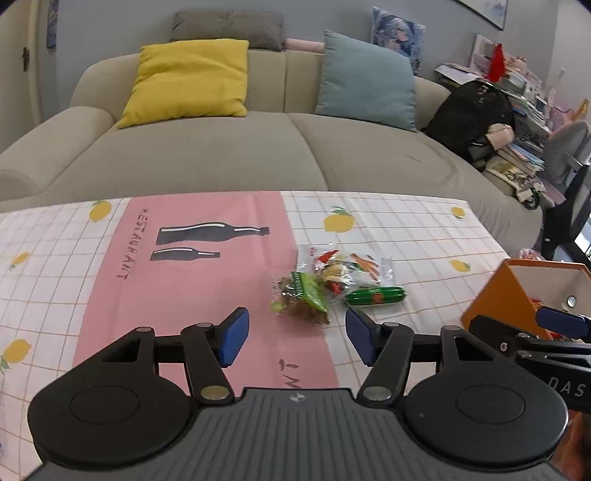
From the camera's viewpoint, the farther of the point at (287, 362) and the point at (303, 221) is the point at (303, 221).
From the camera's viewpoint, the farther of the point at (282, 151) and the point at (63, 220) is the point at (282, 151).
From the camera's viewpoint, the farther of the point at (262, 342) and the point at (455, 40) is the point at (455, 40).
